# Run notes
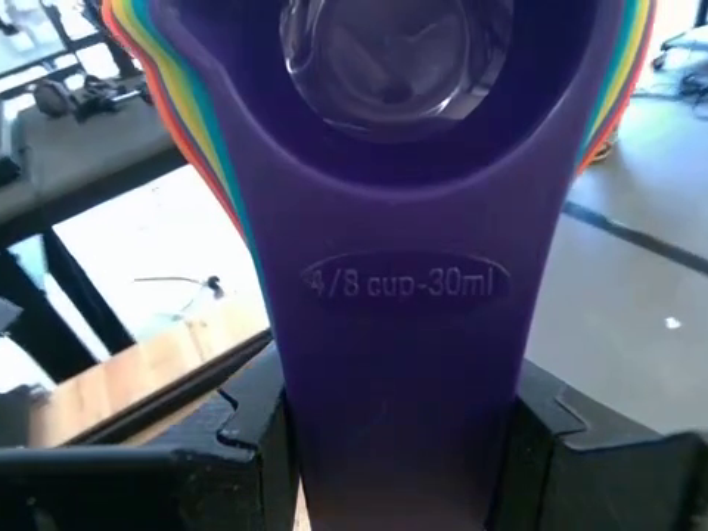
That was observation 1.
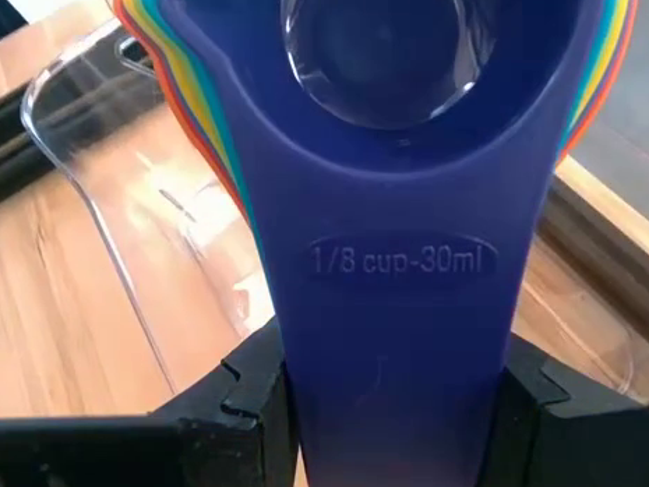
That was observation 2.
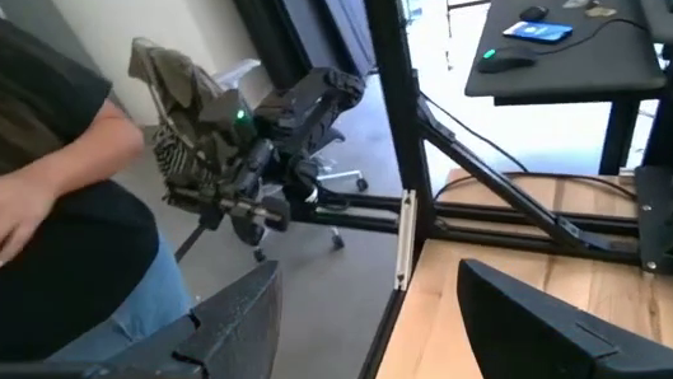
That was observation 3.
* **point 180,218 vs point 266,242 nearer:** Point 266,242
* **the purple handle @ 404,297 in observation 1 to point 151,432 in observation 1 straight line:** 3.8 cm
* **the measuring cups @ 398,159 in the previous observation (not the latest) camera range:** 6.1 cm
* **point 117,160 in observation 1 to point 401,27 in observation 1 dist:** 72.3 cm
